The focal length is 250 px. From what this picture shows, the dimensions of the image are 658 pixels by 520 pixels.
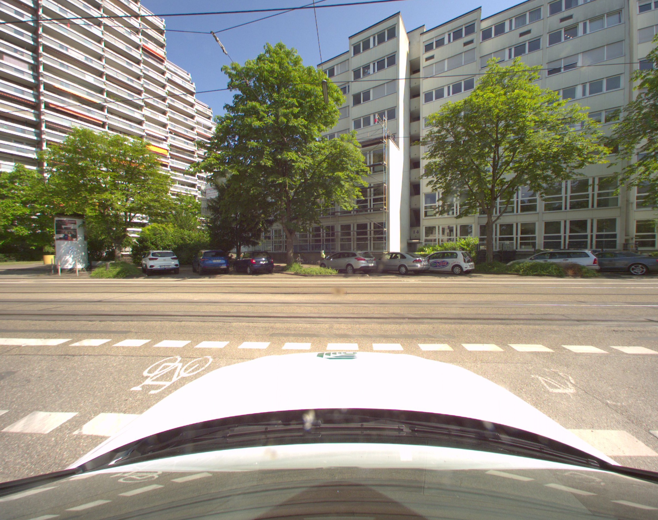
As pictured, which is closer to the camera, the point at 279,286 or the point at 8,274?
the point at 279,286

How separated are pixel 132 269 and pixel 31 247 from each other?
36.8m

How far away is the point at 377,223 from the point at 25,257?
43.8m

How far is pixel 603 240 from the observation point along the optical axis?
72.6 ft

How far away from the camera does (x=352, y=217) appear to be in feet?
81.9

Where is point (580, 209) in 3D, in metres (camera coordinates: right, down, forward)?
(23.01, -4.55, 22.91)

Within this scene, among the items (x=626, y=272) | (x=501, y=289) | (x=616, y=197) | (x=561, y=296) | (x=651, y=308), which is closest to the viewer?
(x=651, y=308)

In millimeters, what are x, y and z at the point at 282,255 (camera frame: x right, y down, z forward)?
(-5711, -329, 27743)

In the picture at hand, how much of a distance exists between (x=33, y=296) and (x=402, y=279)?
1470cm

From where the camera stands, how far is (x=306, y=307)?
641 centimetres

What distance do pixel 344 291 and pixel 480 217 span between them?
961 inches

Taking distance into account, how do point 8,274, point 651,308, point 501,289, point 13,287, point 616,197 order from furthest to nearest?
point 616,197 → point 8,274 → point 13,287 → point 501,289 → point 651,308

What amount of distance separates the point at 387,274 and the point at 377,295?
790cm

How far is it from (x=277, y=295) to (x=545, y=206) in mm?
28560

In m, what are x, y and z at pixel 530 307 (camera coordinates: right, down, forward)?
(4.97, 1.22, 6.21)

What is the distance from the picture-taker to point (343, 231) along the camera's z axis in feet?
80.8

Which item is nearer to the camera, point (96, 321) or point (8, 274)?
point (96, 321)

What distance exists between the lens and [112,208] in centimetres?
1743

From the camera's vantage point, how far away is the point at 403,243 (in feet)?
90.0

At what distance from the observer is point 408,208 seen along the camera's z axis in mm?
28843

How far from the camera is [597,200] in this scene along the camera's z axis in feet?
83.0

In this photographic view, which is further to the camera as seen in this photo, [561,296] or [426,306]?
[561,296]

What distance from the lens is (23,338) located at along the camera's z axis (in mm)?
4417
